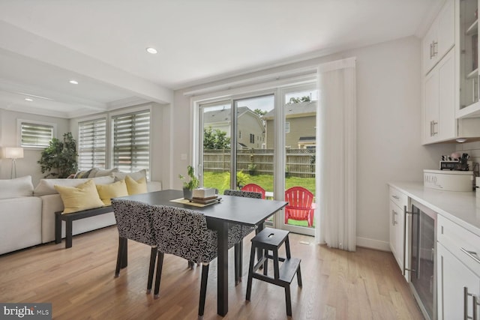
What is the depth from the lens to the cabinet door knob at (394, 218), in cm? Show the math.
Edges: (394, 210), (394, 225)
Actual span across the line of sight ≈ 16.4 cm
Span in the image = 225 - 210 = 15 px
Focal length ≈ 200 px
Distance from the camera = focal length × actual span / span in the image = 200 × 16.4 / 15 = 218.7 cm
